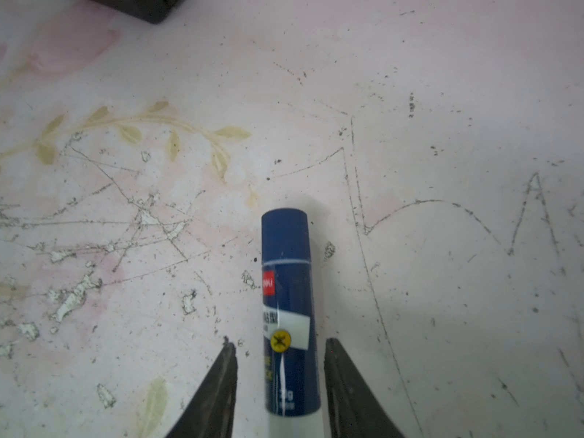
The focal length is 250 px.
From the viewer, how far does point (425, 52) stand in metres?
0.18

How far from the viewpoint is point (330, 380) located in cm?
9.8

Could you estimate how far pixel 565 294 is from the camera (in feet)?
0.42

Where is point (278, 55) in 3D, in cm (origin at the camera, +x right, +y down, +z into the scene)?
(-1.1, -12.6, 19.9)

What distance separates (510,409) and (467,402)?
0.02 meters

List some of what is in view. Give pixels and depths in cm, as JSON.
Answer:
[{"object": "glue stick", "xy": [285, 303], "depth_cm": 11.3}]

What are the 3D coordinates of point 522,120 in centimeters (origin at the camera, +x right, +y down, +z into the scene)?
(14.1, -5.6, 15.8)

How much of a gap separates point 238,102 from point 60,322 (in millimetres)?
185

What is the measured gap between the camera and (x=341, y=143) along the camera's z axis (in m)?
0.17

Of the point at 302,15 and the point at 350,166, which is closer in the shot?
the point at 350,166

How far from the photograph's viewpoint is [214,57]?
8.18 inches

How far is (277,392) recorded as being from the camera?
107 millimetres

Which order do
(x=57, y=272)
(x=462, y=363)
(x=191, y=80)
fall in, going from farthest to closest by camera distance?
(x=191, y=80) > (x=57, y=272) > (x=462, y=363)

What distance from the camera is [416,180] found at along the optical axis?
0.15 m

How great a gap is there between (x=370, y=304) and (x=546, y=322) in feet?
0.26

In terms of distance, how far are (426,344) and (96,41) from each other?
366 mm

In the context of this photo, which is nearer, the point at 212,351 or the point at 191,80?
the point at 212,351

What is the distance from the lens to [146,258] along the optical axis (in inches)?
6.14
